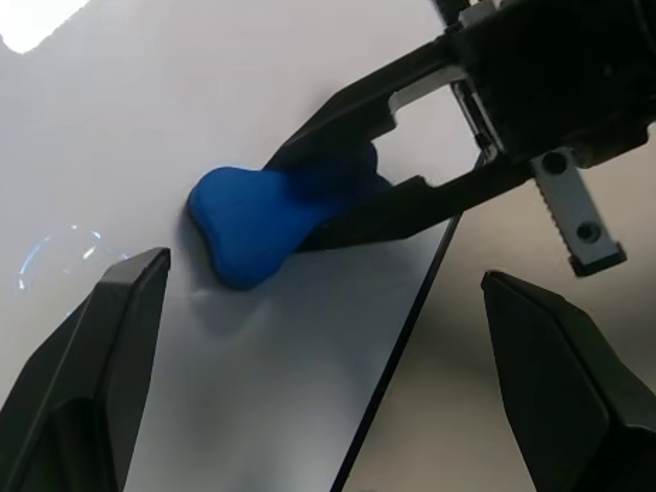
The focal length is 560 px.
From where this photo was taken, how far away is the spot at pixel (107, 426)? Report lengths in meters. Around 0.077 m.
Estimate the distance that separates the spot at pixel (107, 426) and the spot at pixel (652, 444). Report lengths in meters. That's roughly 0.076 m.
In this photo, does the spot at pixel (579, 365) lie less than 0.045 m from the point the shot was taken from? Nope.
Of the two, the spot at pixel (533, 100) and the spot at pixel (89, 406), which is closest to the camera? the spot at pixel (89, 406)
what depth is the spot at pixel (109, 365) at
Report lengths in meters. It's about 0.079 m away.
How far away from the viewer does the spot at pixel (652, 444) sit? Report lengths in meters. 0.080 m, roughly.
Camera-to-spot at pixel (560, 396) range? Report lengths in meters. Maybe 0.094 m.
